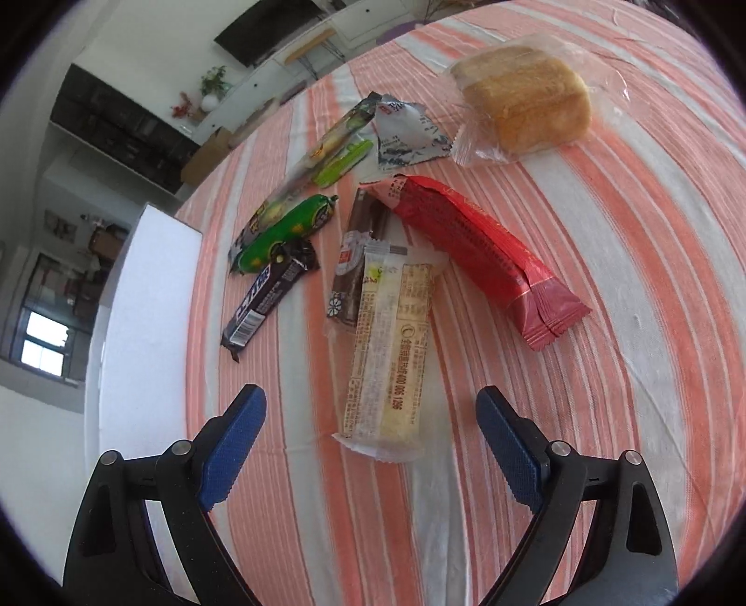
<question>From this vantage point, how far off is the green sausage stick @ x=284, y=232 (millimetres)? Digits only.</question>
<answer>198</answer>
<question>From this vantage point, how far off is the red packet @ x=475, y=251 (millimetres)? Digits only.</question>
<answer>110</answer>
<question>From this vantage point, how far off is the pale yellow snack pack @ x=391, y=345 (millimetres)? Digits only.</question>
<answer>138</answer>
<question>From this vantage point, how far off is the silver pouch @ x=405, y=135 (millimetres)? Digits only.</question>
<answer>160</answer>
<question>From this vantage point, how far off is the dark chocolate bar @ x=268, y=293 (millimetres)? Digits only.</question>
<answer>187</answer>
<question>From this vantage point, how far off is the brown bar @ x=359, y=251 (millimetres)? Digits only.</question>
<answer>154</answer>
